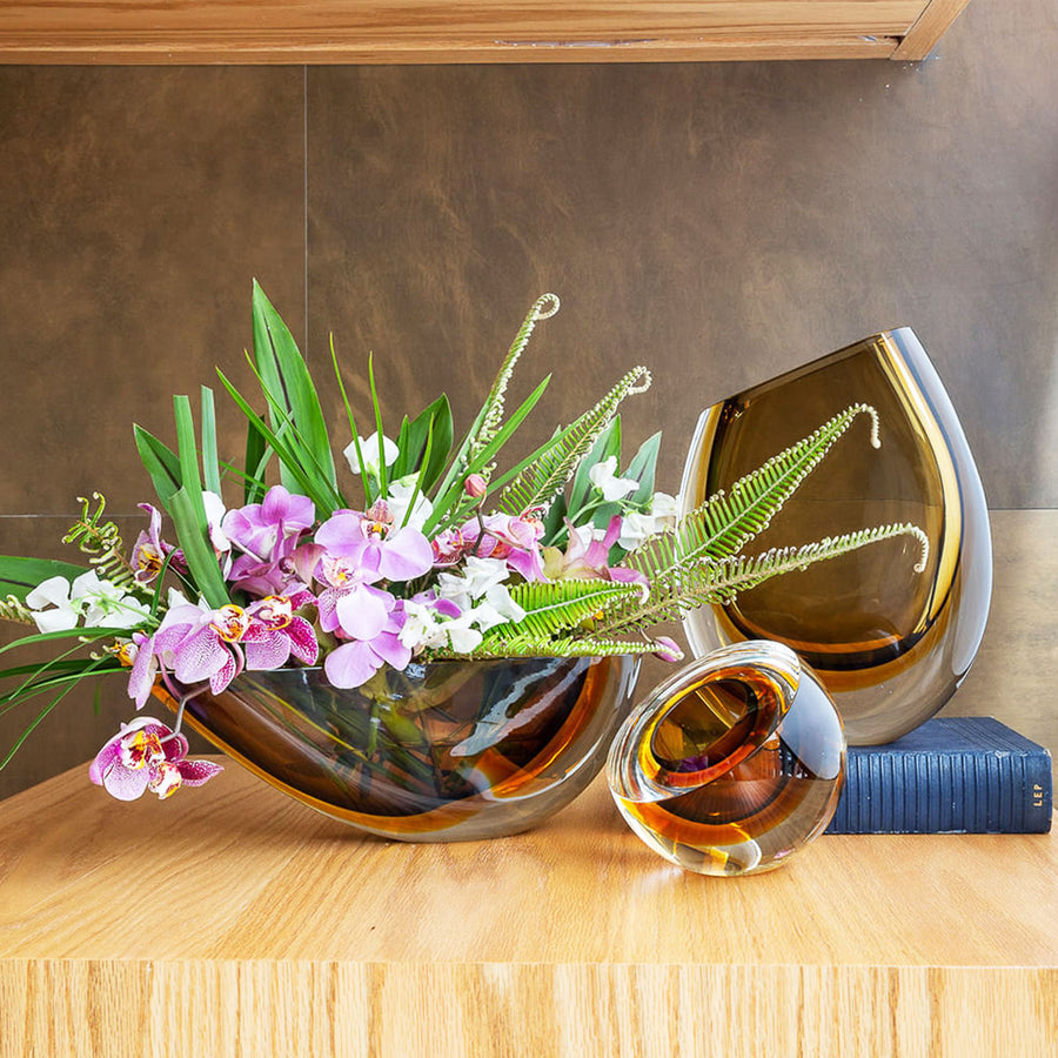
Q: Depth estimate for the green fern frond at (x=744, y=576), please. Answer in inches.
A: 42.2in
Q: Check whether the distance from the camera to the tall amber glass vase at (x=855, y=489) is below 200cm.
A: yes
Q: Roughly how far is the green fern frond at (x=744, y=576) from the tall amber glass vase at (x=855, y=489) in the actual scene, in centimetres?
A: 19.4cm
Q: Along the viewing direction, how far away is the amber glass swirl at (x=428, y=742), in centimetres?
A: 108.3cm
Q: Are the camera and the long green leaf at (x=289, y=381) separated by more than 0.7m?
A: yes
